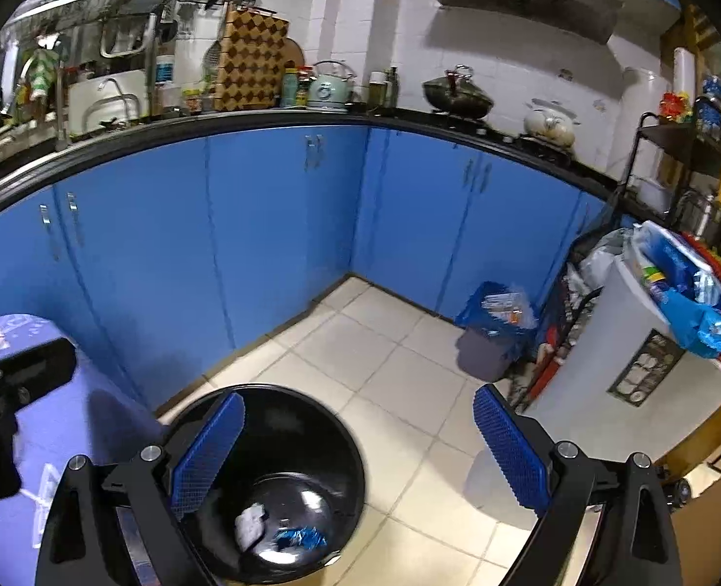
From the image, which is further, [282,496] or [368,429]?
[368,429]

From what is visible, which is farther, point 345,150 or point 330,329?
point 330,329

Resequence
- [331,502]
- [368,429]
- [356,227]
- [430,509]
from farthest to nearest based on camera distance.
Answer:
[356,227]
[368,429]
[430,509]
[331,502]

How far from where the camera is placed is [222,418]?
9.0 centimetres

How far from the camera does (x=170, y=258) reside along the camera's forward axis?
24.37 inches

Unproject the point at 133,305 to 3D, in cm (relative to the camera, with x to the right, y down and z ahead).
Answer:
(-53.8, 2.4, 56.6)

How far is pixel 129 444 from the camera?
0.847 feet

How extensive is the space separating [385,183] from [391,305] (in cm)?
54.3

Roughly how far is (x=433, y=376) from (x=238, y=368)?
2.286 ft

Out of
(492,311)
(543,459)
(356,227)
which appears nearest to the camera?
(543,459)

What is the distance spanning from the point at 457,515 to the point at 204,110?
5.169 feet

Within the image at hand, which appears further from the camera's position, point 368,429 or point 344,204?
point 344,204

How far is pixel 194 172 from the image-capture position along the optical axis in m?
0.580

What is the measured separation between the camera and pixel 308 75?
3.892 feet

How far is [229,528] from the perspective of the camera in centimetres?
32.9

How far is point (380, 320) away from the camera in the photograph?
1278mm

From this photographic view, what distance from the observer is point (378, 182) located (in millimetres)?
1186

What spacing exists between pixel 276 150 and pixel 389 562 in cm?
111.7

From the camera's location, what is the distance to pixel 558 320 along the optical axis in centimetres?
69.6

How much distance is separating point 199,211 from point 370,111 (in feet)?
3.611

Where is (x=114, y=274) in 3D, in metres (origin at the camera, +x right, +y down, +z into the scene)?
(-0.535, -0.046, 0.495)

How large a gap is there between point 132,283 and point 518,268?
1203mm

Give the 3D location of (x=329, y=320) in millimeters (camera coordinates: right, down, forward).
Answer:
(-129, 113, 1235)
